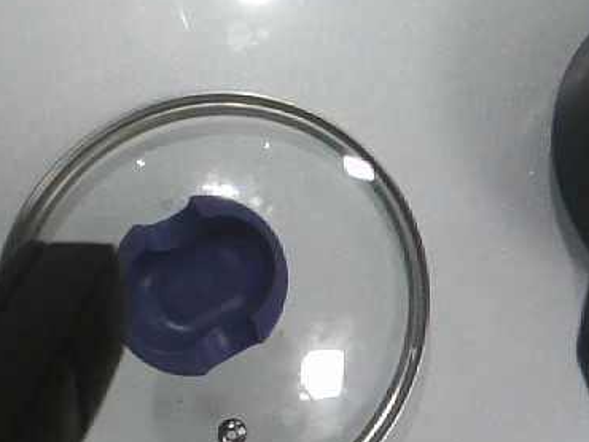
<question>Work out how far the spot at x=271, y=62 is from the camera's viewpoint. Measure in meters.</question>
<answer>About 0.351 meters.</answer>
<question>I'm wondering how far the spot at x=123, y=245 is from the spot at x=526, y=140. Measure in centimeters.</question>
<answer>About 17.8 centimeters.</answer>
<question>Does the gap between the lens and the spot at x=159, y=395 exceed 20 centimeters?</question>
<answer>Yep.</answer>
